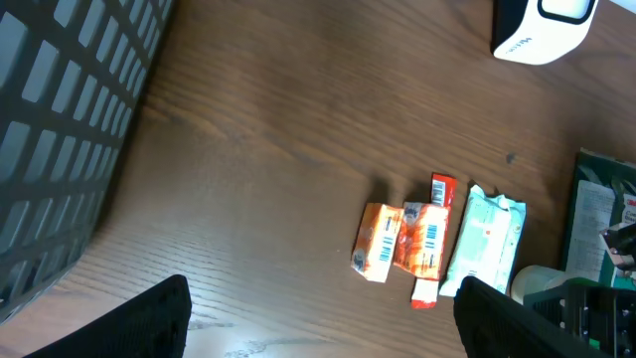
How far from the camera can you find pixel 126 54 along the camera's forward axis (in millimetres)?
220

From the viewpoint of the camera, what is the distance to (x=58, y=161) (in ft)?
0.573

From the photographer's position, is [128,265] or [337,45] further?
[337,45]

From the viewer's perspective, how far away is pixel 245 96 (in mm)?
340

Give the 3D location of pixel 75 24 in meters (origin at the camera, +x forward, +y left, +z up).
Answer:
(0.149, 0.114, 0.072)

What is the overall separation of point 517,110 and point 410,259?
24.8 cm

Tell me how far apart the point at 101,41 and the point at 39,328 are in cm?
27.9

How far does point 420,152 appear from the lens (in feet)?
1.255

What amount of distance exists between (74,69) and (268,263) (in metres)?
0.241

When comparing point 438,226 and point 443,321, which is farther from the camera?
point 443,321

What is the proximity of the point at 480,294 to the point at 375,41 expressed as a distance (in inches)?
13.72

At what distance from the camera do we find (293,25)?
35.3 cm

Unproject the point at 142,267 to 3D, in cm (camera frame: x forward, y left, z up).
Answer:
(31.4, 17.4, -8.6)

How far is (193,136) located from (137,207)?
8.8 cm

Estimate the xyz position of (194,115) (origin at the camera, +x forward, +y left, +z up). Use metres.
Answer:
(0.328, 0.129, 0.065)

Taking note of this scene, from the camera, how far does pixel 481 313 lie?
0.081 meters

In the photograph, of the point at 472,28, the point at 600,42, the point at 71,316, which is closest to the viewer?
the point at 71,316

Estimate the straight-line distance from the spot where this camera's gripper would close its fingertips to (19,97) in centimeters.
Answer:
14.2

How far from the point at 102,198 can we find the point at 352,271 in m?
0.255

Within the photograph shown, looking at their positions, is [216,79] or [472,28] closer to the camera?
[216,79]

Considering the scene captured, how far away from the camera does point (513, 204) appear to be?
0.398m

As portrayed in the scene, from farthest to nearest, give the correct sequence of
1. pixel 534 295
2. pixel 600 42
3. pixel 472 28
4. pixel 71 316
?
pixel 600 42 > pixel 472 28 > pixel 534 295 > pixel 71 316

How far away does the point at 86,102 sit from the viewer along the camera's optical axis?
18.6 centimetres

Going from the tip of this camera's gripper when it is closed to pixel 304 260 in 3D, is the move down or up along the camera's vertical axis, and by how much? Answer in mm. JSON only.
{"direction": "down", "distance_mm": 53}

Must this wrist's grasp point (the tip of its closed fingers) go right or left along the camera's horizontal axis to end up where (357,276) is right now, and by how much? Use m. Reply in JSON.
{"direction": "right", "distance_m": 0.042}

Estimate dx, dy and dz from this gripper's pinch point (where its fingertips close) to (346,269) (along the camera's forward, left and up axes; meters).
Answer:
(0.264, -0.030, -0.067)

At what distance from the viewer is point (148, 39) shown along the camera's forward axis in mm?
254
